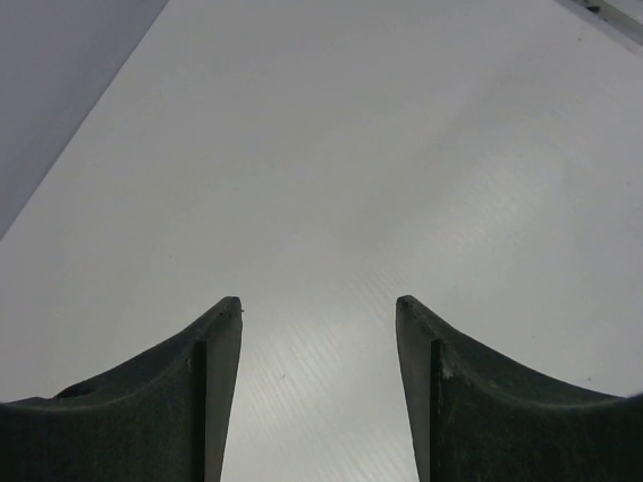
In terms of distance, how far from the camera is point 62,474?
0.052m

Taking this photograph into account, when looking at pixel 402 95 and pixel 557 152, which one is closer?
pixel 557 152

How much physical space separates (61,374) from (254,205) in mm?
294

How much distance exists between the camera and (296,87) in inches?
14.31

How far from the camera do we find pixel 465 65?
0.957ft

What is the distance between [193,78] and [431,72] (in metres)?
0.243

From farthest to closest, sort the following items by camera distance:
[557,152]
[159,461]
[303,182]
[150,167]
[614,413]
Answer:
[150,167], [303,182], [557,152], [159,461], [614,413]

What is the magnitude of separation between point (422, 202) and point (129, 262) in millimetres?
295

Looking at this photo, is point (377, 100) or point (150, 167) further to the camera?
point (150, 167)

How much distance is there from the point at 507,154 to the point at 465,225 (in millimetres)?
48

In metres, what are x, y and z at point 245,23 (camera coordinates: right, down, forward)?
(-0.069, -0.198, 0.411)

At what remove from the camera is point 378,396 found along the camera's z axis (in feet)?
0.913

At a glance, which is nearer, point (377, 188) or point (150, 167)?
point (377, 188)

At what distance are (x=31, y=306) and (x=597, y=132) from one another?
0.580 meters

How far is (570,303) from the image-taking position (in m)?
0.234

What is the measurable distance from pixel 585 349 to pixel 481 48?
19.4 centimetres

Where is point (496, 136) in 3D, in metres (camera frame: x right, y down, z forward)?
(0.106, -0.063, 0.272)

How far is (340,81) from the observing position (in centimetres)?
34.1

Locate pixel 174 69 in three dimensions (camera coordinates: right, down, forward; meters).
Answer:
(-0.150, -0.173, 0.456)

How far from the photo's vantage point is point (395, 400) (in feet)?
0.892

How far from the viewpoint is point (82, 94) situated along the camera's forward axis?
0.538 metres

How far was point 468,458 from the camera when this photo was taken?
2.97 inches

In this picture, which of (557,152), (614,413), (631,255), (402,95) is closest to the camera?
(614,413)
